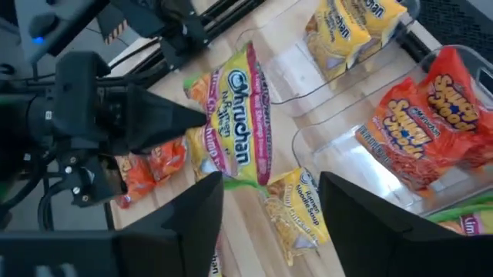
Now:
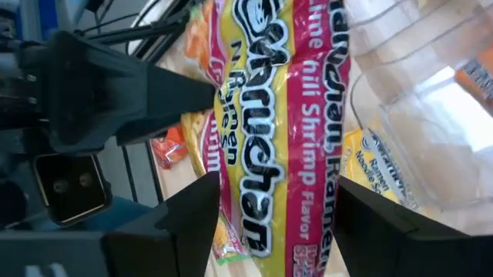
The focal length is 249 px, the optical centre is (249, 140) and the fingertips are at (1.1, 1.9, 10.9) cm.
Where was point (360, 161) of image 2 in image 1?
[299, 192]
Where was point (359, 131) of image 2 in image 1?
[298, 170]
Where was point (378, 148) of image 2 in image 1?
[311, 182]
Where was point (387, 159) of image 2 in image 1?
[317, 190]
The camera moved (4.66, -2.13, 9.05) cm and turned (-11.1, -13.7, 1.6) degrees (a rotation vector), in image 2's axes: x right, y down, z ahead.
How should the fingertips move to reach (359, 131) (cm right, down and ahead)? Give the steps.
In image 1: (298, 170)
Lens distortion: small, but the point shifts too little to triangulate reliably
Depth by eye ≈ 30.9 cm
Right of the camera = (x − centre x) × depth / focal length = (359 − 249) × 30.9 / 249 = 13.7 cm
Down from the camera = (y − centre y) × depth / focal length = (131 − 140) × 30.9 / 249 = -1.1 cm
From the fingertips = (right, down, depth) − fingertips = (13.7, -1.1, 30.9) − (1.1, 1.9, 10.9) = (12.6, -3.0, 20.0) cm
Would the fingertips close on that exact spot? no
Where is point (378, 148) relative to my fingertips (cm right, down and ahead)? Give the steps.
In image 1: (311, 182)
Lens distortion: small
Without the rotation = (311, 182) rotated by (11.1, 13.7, -1.6) degrees = (379, 132)
Parallax in y = 132 − 148 = -16 px
Pixels from centre = 132 − 140 = -8 px
Depth = (focal length × move down − pixels from centre × move ahead) / parallax = (249 × (-2.13) − (-8) × 9.05) / (-16) = (-530.37 − (-72.4)) / (-16) = -457.97 / (-16) = 28.6 cm
Right of the camera = (x − centre x) × depth / focal length = (378 − 249) × 28.6 / 249 = 14.8 cm
Down from the camera = (y − centre y) × depth / focal length = (148 − 140) × 28.6 / 249 = 0.9 cm
From the fingertips = (right, down, depth) − fingertips = (14.8, 0.9, 28.6) − (1.1, 1.9, 10.9) = (13.7, -1.0, 17.7) cm
Would the fingertips close on that exact spot? no
